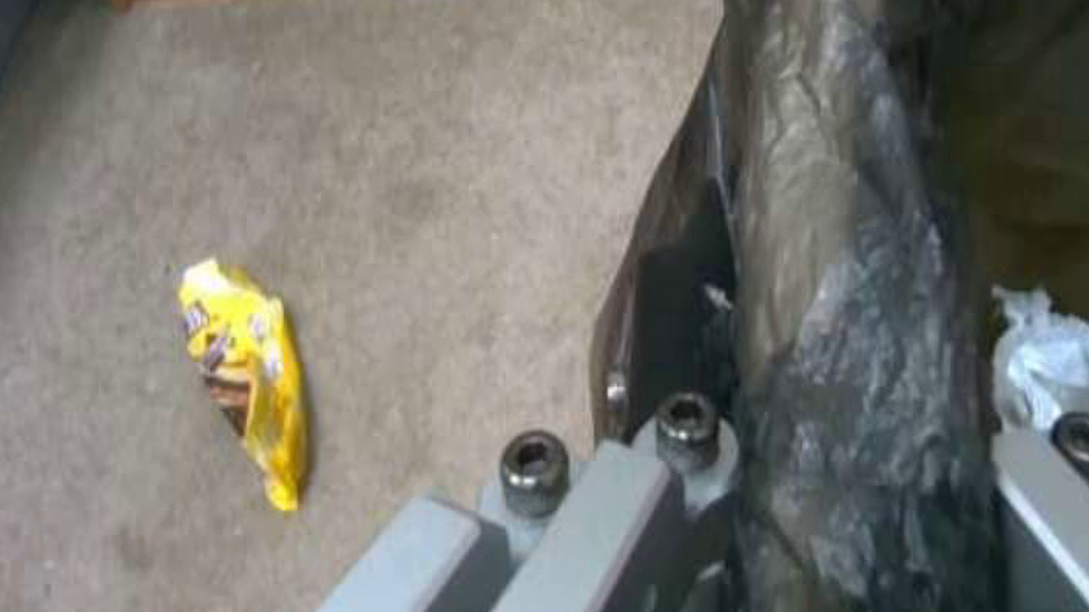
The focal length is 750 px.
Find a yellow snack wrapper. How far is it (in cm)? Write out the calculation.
Position in the image: (239, 344)
Endpoints: (212, 395), (300, 371)
Span in the image = √((300 − 212)² + (395 − 371)²) = 91 px
True span ≈ 7.2 cm
Depth = focal length × true span / span in the image = 750 × 7.2 / 91 = 59.3 cm
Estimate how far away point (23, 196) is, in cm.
73.0
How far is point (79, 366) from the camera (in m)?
0.630
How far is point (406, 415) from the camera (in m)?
0.597
